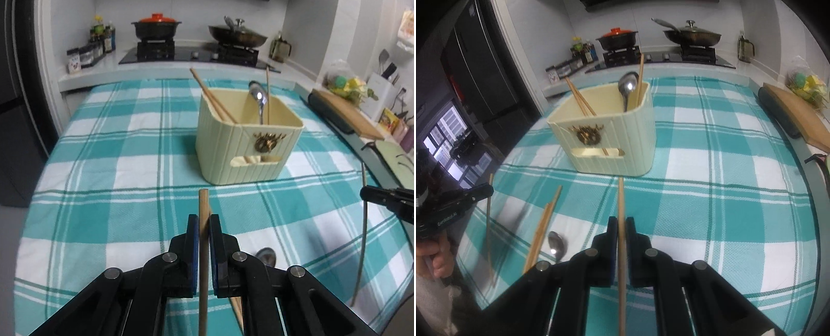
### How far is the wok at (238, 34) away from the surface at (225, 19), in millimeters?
201

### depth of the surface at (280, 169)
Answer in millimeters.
325

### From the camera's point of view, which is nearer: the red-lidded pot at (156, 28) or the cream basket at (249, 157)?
cream basket

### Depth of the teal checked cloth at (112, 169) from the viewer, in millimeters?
312

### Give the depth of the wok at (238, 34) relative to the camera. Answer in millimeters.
690

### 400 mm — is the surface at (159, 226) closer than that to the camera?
yes

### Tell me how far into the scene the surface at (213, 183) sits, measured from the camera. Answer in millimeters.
318

